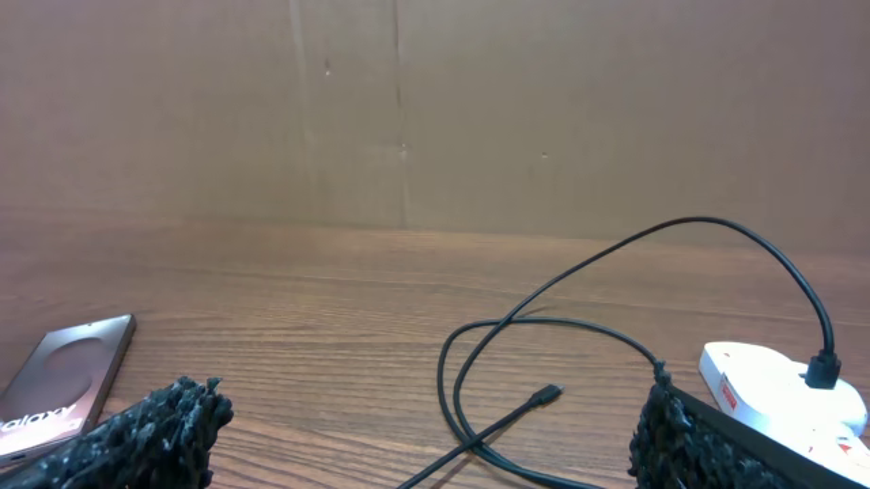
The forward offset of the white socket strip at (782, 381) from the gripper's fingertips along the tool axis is 149 millimetres.
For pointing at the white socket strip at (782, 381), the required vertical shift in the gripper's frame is down.
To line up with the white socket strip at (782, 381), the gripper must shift right.
